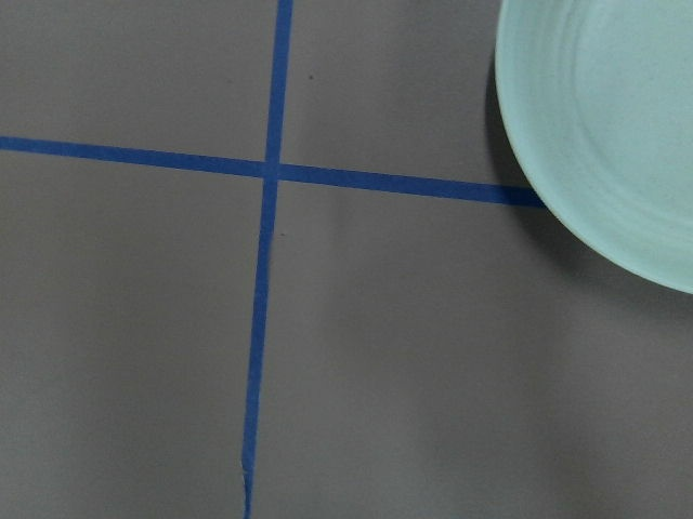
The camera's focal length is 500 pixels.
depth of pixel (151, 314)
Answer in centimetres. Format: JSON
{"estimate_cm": 35.0}
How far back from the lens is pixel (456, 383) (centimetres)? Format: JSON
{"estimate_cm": 29.7}
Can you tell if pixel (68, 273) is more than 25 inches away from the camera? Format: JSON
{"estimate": false}
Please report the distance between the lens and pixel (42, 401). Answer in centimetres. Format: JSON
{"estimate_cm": 38.5}
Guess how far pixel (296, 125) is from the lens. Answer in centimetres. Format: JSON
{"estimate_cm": 30.7}
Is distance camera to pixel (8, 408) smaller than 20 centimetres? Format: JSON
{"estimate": false}
